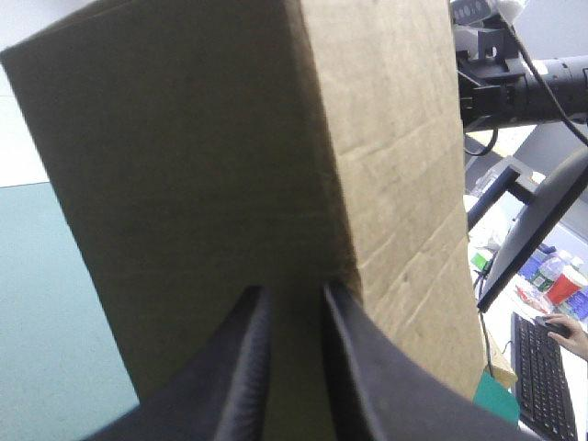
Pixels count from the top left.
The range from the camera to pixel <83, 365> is four hundred ninety-five millimetres.
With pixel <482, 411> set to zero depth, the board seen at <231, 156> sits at fifty-three millimetres.
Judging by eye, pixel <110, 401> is four hundred seventy-six millimetres from the camera.
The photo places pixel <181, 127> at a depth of one hundred nineteen millimetres.
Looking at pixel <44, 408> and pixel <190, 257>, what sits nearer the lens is pixel <190, 257>.
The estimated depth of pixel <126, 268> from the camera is one hundred forty-four millimetres.
